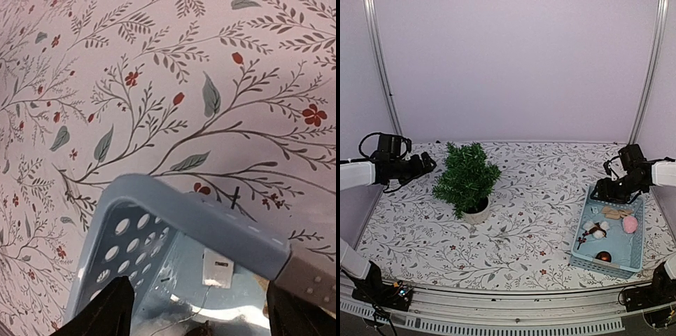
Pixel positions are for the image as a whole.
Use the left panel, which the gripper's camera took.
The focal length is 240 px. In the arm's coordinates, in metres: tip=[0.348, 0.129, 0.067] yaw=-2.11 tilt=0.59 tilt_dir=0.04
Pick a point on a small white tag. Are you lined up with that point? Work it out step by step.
Small white tag: pixel (217, 267)
Going straight down, the gripper lands at: (229, 249)
Offset right in the image ≈ -0.007 m
Offset up in the image ≈ -0.012 m
Image right, in the arm's axes = (cos(yaw), sin(yaw)) = (cos(-2.11), sin(-2.11)) = (-0.513, -0.858)
Image up, in the arm's axes = (-sin(yaw), cos(yaw)) = (0.858, -0.513)
Move = offset right × image right + offset up × image up = -0.007 × (-0.513, -0.858) + (-0.012) × (0.858, -0.513) = (-0.007, 0.012) m
Target = tip + move = (0.348, 0.129) + (-0.007, 0.012) = (0.341, 0.141) m
Length of the move = √((-0.007)² + 0.012²) = 0.014 m
Lined up (within 0.02 m)? 0.014 < 0.02, so yes
